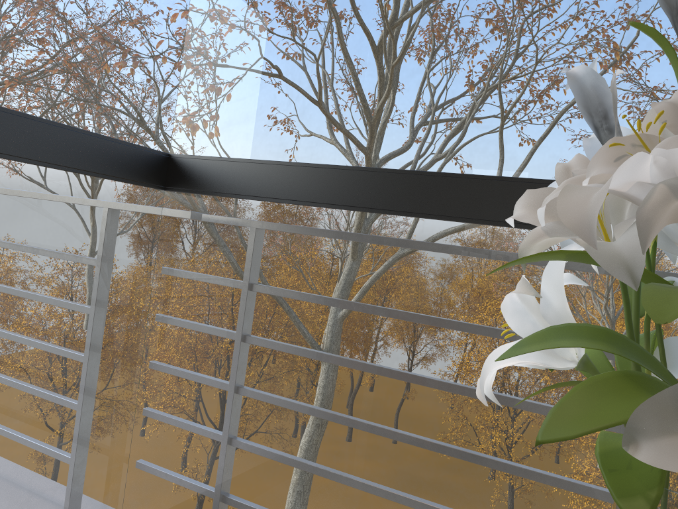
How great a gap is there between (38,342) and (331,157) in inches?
153

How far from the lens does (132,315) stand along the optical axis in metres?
54.8

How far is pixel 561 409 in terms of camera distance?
45 centimetres

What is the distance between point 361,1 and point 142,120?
9.76 meters

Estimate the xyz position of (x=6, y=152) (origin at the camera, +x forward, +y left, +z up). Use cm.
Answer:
(110, 63, 18)

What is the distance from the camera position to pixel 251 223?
6262 millimetres

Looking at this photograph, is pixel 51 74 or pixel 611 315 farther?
pixel 611 315

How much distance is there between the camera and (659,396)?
1.32ft

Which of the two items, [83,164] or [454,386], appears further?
[454,386]

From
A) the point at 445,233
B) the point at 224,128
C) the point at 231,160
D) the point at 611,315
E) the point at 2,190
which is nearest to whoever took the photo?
the point at 231,160

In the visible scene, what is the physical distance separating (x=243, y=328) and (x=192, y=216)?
53.7 inches

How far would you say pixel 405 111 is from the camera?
140 inches

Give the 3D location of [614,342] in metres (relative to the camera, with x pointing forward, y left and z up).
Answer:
(0.53, -0.25, -0.08)

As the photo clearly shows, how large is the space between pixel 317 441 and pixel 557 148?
12.3 m

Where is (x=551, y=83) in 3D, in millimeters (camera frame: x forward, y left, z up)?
(12912, -4681, 3620)

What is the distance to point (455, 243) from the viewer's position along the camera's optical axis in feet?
10.4

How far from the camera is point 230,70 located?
4009 mm

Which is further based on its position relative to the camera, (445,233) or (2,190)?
(445,233)

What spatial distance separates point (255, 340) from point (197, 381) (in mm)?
728

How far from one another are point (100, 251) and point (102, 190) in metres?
2.37

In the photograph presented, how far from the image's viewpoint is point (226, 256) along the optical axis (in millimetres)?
13643

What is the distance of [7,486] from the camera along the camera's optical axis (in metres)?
5.44

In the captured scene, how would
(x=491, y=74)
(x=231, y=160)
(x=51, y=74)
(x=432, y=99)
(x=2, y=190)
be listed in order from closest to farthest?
(x=231, y=160) → (x=2, y=190) → (x=491, y=74) → (x=432, y=99) → (x=51, y=74)
